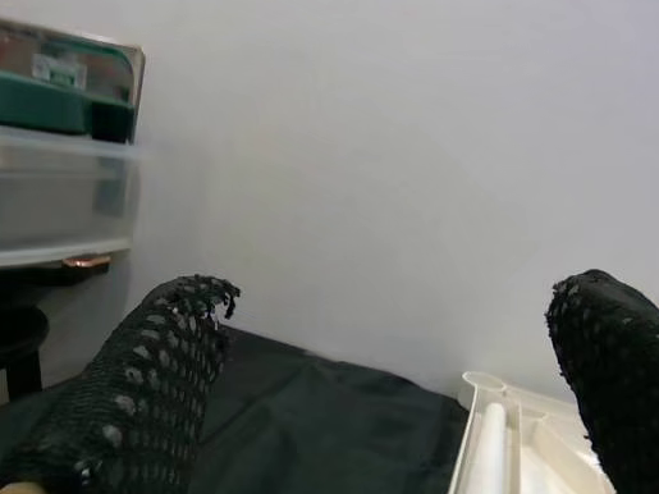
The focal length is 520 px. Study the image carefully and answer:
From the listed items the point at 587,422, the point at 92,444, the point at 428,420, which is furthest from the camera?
the point at 428,420

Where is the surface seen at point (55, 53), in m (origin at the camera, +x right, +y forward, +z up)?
(-0.375, 0.728, 0.265)

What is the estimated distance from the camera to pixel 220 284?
0.314 ft

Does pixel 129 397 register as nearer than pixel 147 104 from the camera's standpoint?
Yes

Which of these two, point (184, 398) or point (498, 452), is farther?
point (498, 452)

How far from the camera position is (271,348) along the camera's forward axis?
0.692m

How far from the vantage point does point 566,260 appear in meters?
0.631

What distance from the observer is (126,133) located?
0.719 m

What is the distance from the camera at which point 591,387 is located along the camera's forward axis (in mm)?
81

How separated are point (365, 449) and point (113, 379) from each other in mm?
454

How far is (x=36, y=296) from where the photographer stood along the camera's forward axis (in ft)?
2.075

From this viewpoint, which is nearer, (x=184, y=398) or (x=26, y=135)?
(x=184, y=398)

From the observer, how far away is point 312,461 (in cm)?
44.0

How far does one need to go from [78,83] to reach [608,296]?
0.782m

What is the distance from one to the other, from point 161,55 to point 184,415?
73.4 centimetres

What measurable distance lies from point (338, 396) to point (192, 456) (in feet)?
1.731

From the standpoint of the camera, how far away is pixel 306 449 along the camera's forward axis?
45.7 centimetres

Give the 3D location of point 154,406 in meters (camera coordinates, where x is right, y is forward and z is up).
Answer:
(-0.022, 0.066, -0.020)

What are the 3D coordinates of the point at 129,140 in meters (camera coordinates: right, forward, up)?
(-0.274, 0.724, 0.146)

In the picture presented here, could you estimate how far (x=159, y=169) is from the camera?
0.737 m

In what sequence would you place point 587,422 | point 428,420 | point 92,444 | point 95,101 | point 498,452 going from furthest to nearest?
1. point 95,101
2. point 428,420
3. point 498,452
4. point 587,422
5. point 92,444

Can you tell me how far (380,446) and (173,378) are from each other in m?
0.462

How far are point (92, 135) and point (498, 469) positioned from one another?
2.053 feet
